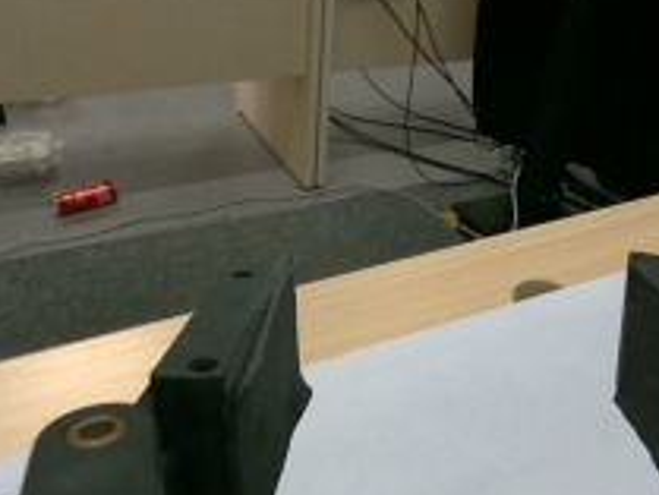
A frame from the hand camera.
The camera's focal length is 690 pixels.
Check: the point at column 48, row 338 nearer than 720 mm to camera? no
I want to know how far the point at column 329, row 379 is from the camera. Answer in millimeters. About 389 mm from the camera.
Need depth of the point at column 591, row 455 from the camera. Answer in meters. About 0.349 m from the camera.
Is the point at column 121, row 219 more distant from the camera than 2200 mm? no
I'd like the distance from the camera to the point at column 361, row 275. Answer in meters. The camera is 0.505 m from the point at column 361, row 275.
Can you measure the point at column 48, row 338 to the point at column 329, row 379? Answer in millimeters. They're about 1123 mm apart.
